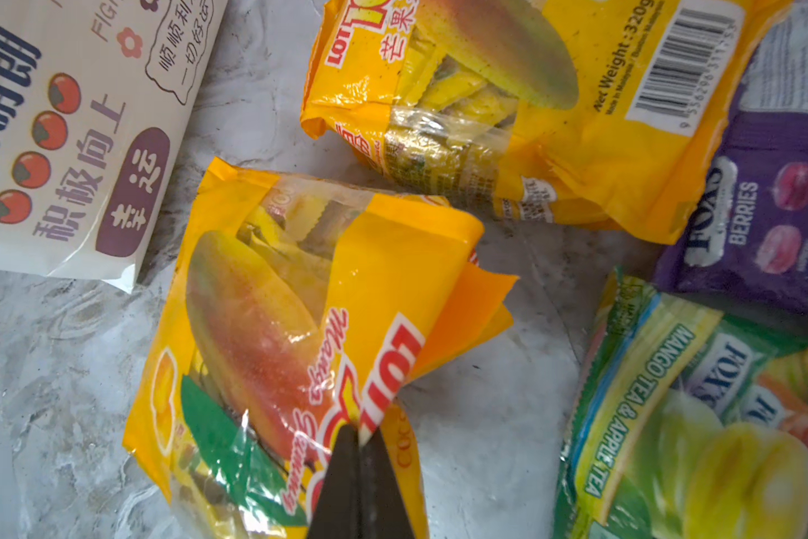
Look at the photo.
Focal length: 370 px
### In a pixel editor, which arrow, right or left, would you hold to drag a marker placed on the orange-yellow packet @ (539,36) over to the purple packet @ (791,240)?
right

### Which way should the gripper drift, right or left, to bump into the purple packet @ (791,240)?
right

